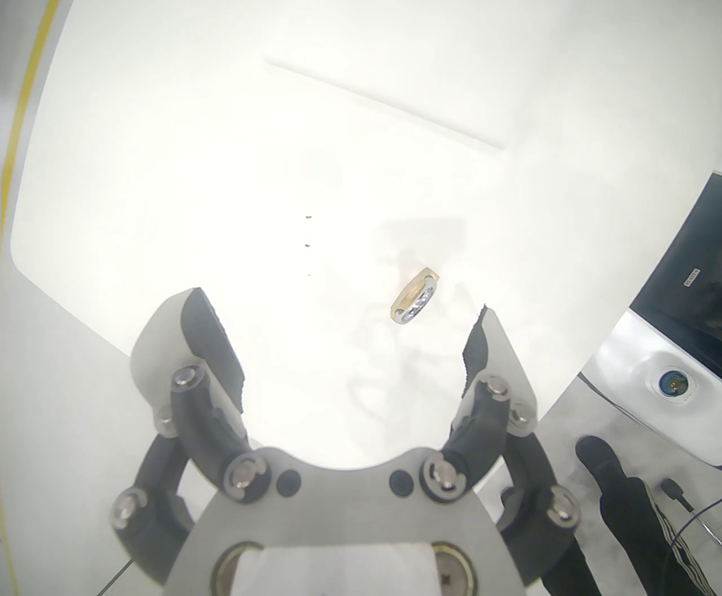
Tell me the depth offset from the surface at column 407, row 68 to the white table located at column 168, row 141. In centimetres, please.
4.5 centimetres
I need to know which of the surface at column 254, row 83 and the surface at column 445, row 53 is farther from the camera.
The surface at column 254, row 83
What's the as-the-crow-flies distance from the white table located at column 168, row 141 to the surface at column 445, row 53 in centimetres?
24.4 centimetres
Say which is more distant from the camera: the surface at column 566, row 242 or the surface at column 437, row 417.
The surface at column 437, row 417
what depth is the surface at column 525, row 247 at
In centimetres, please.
20.2 centimetres
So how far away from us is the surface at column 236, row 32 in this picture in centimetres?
20.8 centimetres
